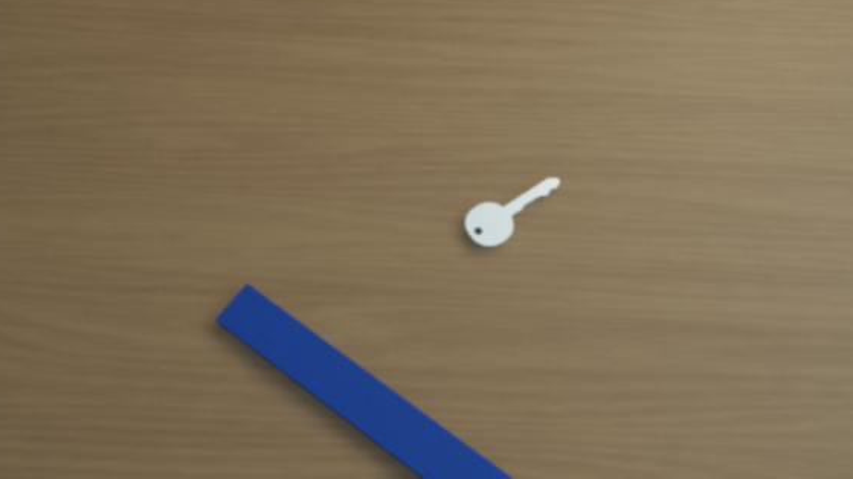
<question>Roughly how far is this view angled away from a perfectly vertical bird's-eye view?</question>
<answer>24 deg</answer>
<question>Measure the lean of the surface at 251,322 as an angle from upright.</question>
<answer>90 deg</answer>
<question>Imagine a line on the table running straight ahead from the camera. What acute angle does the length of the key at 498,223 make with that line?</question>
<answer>55 deg</answer>
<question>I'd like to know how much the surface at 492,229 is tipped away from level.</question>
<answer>0 deg</answer>
